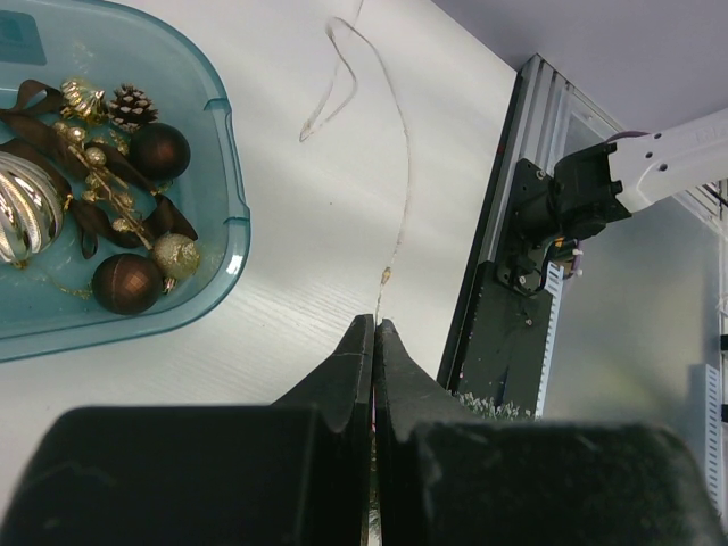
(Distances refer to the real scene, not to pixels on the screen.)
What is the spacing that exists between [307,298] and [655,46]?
2.125ft

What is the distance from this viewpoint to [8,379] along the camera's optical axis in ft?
1.03

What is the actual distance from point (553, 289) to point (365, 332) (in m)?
0.53

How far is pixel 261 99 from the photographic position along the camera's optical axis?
0.46 meters

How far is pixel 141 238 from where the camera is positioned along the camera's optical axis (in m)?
0.35

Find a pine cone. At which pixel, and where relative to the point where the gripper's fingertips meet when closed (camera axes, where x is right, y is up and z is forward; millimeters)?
(131, 108), offset (-201, 157, 219)

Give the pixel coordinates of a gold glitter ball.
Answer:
[176,254]

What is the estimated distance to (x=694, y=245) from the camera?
811 mm

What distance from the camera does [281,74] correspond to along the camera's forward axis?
1.584ft

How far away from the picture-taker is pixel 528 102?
0.68 m

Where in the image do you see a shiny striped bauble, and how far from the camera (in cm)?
(23, 209), 28.6 cm

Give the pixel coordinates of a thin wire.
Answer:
(408,171)

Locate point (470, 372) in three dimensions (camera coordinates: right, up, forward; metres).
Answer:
(0.114, -0.112, 0.503)

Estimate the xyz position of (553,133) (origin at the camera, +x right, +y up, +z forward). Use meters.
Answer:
(0.284, 0.217, 0.684)

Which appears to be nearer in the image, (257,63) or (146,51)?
(146,51)

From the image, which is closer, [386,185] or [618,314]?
[386,185]

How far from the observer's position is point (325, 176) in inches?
18.83

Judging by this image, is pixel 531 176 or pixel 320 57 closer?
pixel 320 57

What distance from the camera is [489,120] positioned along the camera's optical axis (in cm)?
62.9

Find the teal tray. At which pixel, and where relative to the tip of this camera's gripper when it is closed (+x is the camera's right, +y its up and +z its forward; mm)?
(230, 222), offset (-105, 58, 183)

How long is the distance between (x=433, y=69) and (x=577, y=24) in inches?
9.97

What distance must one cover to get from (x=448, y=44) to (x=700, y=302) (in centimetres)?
61.8
